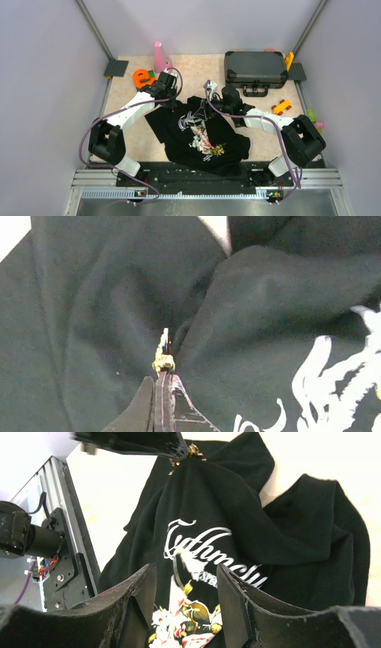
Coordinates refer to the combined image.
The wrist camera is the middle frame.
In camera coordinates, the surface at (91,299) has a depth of 246 mm.
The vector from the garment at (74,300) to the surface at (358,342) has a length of 178 mm.
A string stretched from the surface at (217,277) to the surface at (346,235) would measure 73 mm.
